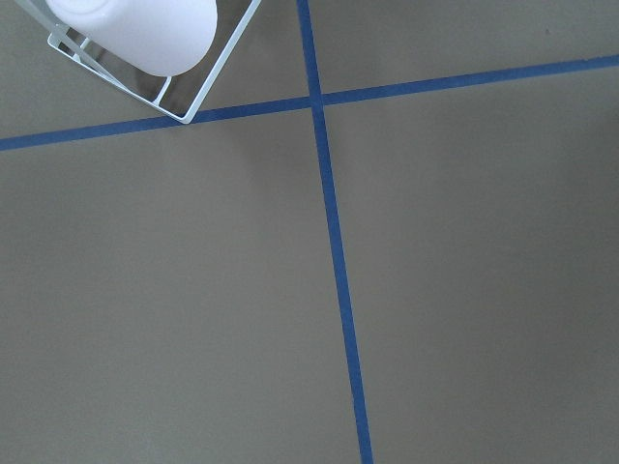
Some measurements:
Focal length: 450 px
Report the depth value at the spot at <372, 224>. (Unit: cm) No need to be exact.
38
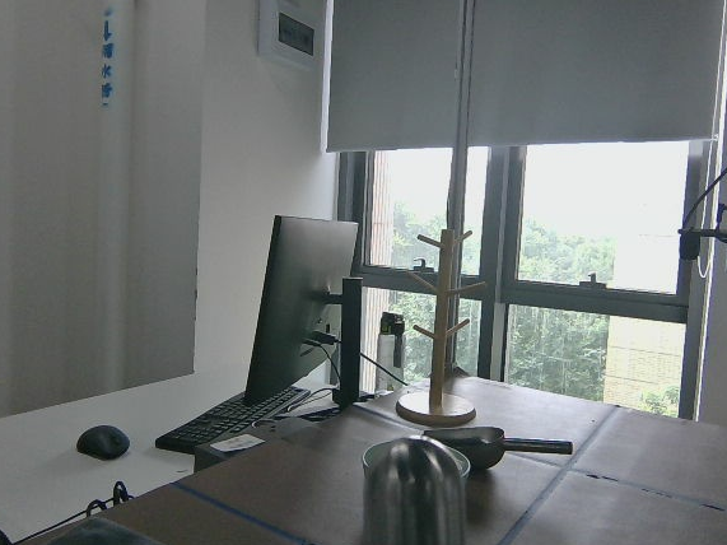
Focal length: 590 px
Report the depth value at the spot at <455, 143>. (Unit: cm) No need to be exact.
140
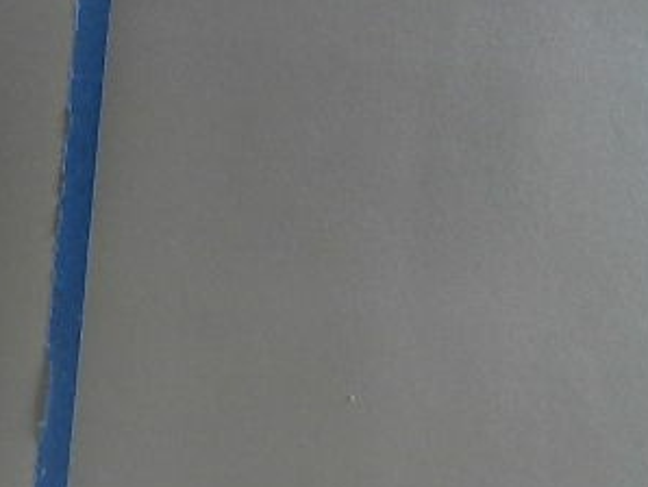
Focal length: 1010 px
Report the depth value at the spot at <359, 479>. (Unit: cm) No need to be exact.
31
